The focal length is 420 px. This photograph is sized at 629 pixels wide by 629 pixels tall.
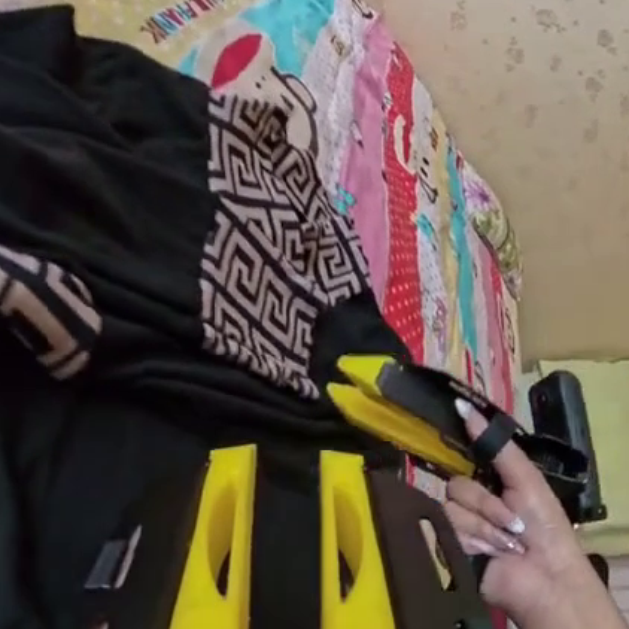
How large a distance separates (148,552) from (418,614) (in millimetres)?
58

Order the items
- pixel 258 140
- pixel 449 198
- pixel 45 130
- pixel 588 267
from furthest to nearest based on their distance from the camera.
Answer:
pixel 588 267, pixel 449 198, pixel 258 140, pixel 45 130

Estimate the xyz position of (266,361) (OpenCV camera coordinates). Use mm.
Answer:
(-32, 30, 280)

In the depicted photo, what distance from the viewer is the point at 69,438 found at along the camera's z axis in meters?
0.159

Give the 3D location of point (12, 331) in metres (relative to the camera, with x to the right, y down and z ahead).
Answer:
(-0.125, -0.002, 0.153)

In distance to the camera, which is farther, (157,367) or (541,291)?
(541,291)

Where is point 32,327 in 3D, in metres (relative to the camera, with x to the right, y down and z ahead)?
(-0.112, -0.003, 0.150)

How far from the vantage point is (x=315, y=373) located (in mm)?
335

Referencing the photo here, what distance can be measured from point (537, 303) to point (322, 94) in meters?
1.630

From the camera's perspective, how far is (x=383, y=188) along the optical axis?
0.672m

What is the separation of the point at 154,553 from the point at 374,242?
0.509 metres

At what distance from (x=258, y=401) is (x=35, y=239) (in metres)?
0.161

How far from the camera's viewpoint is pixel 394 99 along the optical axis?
0.960 meters

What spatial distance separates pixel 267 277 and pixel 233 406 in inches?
4.53

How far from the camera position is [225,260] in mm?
289

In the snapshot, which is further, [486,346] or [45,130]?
[486,346]

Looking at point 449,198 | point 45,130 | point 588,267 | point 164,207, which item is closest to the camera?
point 45,130

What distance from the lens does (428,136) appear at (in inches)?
43.47

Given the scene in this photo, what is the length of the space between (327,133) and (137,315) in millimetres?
425

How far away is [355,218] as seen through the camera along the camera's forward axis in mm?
521

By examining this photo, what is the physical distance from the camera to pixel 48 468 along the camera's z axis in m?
0.146

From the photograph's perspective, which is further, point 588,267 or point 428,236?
point 588,267

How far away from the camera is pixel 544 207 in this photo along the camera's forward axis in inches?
59.60
